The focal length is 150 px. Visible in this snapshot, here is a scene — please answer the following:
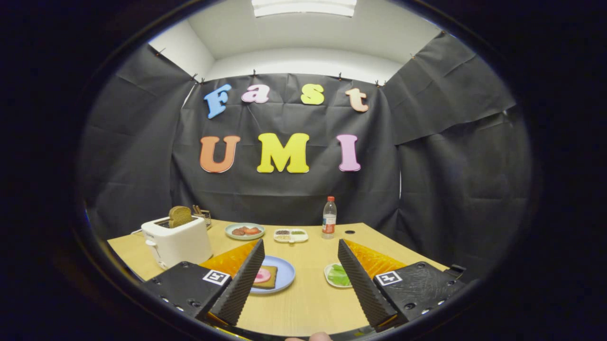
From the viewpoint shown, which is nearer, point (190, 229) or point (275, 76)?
point (190, 229)

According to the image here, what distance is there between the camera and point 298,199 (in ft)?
3.352

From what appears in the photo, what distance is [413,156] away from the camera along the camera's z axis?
0.893 metres

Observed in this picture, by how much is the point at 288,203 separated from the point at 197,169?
748 millimetres

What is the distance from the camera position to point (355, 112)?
1097 millimetres

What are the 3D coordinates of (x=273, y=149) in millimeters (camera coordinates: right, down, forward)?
(-240, -191, 1044)

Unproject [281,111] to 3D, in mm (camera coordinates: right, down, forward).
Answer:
(-203, -542, 1062)

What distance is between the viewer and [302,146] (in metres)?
1.067

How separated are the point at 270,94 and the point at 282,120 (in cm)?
29.8

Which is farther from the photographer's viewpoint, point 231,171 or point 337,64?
point 337,64

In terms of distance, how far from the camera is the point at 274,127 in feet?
3.447

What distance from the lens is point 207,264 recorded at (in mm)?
72

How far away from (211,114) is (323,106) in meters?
0.917

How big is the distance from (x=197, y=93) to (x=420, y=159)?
1.924 metres

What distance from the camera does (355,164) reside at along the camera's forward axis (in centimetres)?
107.4

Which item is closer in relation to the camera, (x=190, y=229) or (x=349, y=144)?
(x=190, y=229)

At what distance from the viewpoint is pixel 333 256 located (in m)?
0.472
